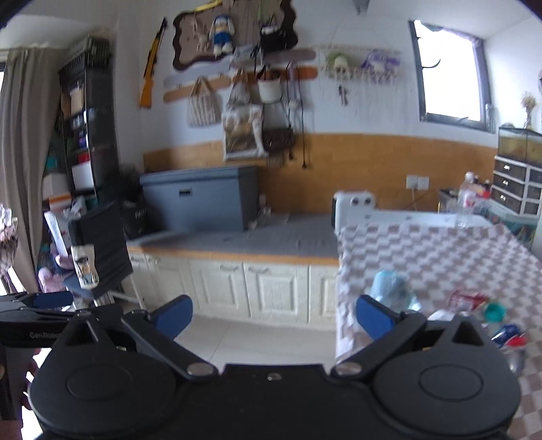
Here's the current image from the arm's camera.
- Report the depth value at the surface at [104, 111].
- 1.40 meters
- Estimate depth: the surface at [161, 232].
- 1.62 meters
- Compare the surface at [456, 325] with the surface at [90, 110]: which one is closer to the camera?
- the surface at [456, 325]
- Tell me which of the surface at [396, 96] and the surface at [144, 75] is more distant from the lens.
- the surface at [144, 75]
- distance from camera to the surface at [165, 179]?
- 1.50 meters
